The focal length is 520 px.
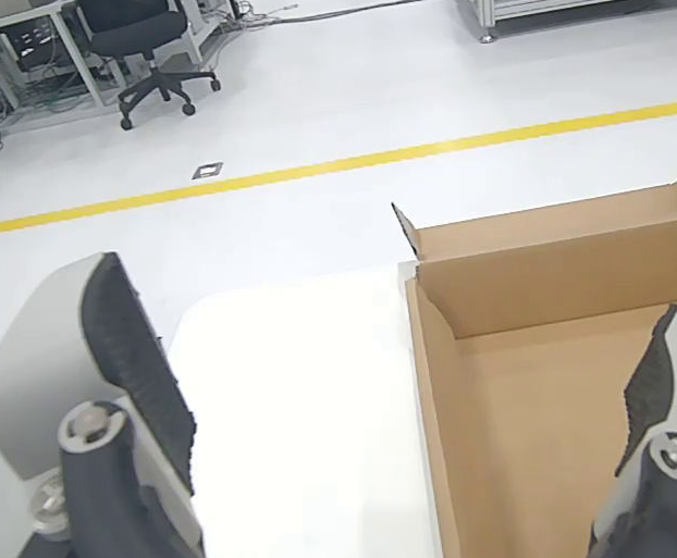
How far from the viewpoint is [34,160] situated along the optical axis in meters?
2.94

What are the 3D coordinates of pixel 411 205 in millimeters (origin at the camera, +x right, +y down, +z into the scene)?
(257, -257, 1801)

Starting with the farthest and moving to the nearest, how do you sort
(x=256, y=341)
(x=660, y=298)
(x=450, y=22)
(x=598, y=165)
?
(x=450, y=22)
(x=598, y=165)
(x=256, y=341)
(x=660, y=298)

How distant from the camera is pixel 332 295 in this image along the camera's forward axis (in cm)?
48.1

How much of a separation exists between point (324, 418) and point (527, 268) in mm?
184

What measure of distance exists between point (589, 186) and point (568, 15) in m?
1.70

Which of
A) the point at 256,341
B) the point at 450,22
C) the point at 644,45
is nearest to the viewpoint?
the point at 256,341

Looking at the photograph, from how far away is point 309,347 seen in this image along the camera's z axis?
1.437 feet

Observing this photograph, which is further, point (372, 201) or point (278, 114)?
point (278, 114)

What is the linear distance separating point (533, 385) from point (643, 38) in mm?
2756

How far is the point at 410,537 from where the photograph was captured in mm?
302

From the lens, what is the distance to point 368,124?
2.33 m

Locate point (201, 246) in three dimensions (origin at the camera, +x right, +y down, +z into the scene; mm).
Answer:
(-482, -116, 1898)

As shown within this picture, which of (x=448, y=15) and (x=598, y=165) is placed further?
(x=448, y=15)

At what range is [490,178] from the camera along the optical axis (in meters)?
1.81

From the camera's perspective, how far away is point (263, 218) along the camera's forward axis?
194.5 centimetres

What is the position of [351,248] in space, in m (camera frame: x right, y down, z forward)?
(0.042, -0.098, 1.695)

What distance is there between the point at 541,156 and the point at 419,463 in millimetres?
1752

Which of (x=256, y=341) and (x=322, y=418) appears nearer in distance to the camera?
(x=322, y=418)

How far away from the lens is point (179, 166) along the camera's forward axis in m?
2.45

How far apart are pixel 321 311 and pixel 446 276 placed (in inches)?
5.25

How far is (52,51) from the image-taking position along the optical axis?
360.6 cm

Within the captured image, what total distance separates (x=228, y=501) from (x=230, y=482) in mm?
14
